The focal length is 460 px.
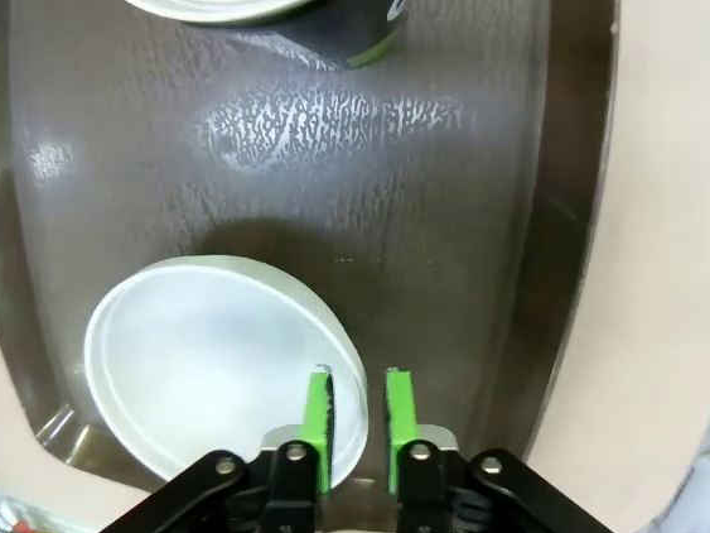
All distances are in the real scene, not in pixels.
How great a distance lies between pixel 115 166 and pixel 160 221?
3.4 cm

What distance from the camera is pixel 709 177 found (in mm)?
172

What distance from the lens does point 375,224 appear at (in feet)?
0.615

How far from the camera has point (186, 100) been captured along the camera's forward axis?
173 millimetres

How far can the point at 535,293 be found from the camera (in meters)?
0.184

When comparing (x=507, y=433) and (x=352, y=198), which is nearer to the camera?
(x=352, y=198)

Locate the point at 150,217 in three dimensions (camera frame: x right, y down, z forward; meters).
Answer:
(-0.093, -0.022, 0.194)

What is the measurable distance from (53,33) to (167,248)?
0.399 ft

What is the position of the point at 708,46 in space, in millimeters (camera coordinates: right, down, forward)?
(164, -102, 148)

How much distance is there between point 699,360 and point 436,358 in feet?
0.535

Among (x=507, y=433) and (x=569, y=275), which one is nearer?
(x=569, y=275)

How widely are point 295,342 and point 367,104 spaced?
0.094 metres

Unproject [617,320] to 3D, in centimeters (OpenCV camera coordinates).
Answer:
(13.2, 2.7, 20.3)

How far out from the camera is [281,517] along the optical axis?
8.1cm

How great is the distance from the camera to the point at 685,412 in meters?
0.224

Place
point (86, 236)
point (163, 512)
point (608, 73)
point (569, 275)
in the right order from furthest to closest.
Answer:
point (86, 236), point (569, 275), point (608, 73), point (163, 512)

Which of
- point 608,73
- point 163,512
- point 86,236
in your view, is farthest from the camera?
point 86,236

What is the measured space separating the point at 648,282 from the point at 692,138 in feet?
0.243

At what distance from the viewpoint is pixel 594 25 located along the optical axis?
0.438 ft

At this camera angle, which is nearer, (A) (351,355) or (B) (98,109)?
(A) (351,355)

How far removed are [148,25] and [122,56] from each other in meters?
0.018

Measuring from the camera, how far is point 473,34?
0.156 meters

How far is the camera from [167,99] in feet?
0.567
